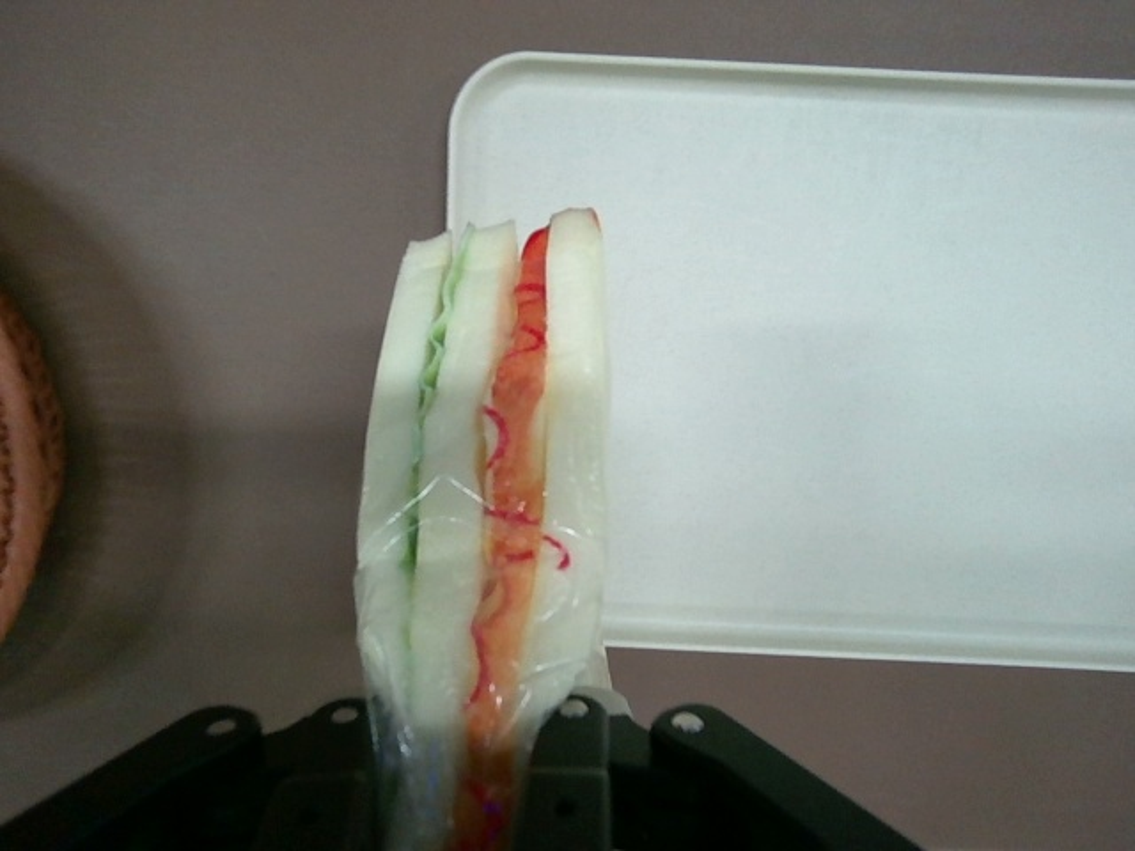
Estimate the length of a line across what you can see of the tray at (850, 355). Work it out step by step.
Physical size ≈ 27.4 cm
Edge pixels: (779, 653), (807, 68)
Apparent size = √((807 − 779)² + (653 − 68)²) = 586 px
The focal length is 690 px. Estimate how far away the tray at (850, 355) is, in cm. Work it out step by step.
Distance = focal length × physical size / apparent size = 690 × 27.4 / 586 = 32.3 cm
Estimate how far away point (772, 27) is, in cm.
29.8
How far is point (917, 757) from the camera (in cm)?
35.5
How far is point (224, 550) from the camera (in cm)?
34.3
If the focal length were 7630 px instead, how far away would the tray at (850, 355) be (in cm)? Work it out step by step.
Distance = focal length × physical size / apparent size = 7630 × 27.4 / 586 = 356.8 cm
